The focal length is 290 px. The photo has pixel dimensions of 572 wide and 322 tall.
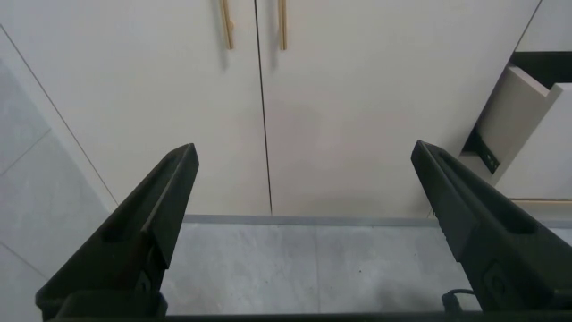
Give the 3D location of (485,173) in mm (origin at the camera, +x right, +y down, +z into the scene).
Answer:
(385, 19, 549)

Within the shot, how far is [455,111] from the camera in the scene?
1.732ft

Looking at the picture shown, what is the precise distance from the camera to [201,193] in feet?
2.302

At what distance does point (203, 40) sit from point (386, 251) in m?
0.688

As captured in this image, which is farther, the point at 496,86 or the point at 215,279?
the point at 215,279

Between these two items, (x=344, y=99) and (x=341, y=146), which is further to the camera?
(x=341, y=146)

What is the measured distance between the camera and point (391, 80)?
0.490 metres

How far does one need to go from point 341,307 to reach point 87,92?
71.0 centimetres

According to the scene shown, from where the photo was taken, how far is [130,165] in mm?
646

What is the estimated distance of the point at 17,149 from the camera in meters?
0.517

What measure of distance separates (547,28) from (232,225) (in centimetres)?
79.6

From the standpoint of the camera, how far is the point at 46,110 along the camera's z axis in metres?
0.554

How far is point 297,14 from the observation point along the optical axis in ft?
1.382

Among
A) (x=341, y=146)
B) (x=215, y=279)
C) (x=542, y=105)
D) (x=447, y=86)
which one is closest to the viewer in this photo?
(x=542, y=105)

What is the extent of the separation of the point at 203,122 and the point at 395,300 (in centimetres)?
61.4

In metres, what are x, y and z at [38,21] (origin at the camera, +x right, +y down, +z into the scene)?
(-0.377, -0.217, 0.439)

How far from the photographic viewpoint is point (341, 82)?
49.5 centimetres

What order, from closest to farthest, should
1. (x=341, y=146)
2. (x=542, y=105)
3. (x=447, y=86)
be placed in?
(x=542, y=105) < (x=447, y=86) < (x=341, y=146)

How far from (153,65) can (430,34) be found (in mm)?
444

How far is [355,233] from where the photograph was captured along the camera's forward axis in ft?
2.742

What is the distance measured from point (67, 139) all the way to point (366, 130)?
617 mm

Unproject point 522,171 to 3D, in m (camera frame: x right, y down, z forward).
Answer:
(0.405, 0.014, 0.487)
